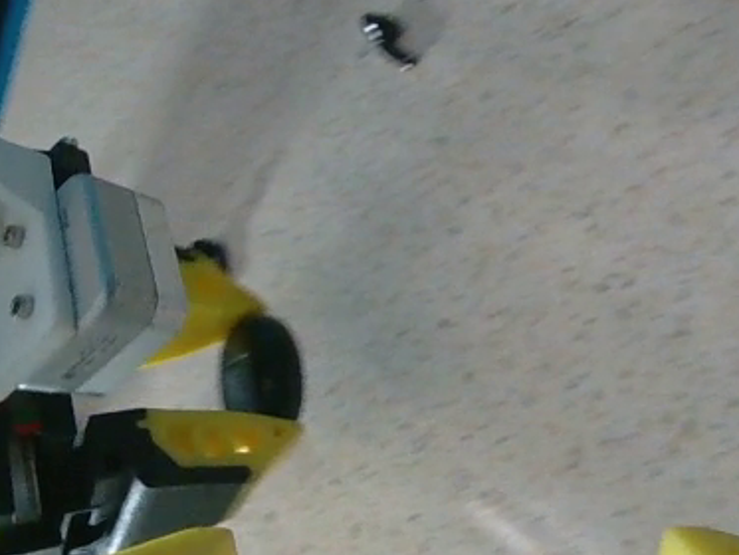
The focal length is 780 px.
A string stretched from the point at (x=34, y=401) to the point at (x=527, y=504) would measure 161 millimetres.
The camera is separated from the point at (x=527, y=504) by 267 millimetres.
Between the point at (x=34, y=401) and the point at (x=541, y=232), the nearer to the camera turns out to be the point at (x=34, y=401).
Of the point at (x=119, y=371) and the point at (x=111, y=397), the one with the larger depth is the point at (x=111, y=397).
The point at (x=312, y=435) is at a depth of 356 millimetres.
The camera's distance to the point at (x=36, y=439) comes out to 217 millimetres.
